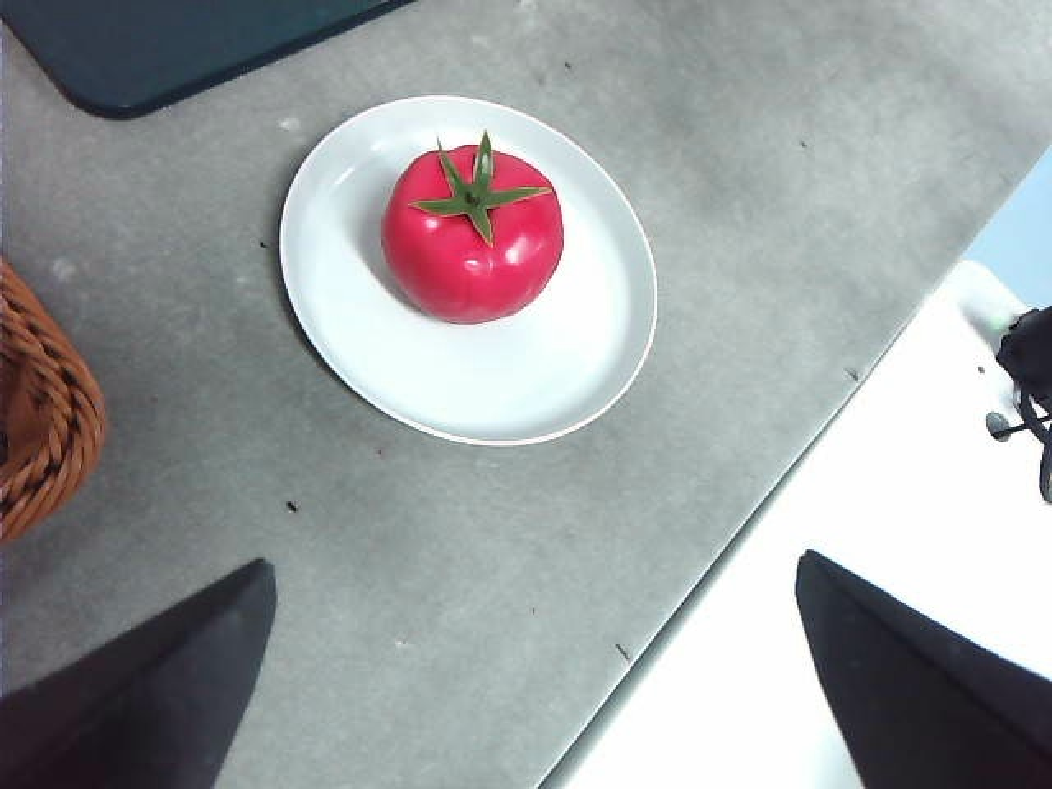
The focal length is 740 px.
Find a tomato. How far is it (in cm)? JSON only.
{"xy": [472, 221], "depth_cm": 30.3}
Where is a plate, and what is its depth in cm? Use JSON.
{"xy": [528, 377], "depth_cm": 36.4}
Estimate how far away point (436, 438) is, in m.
0.341
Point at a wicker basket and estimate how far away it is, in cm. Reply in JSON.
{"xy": [53, 418], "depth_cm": 23.3}
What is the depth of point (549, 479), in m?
0.353
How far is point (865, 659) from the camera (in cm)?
9.9
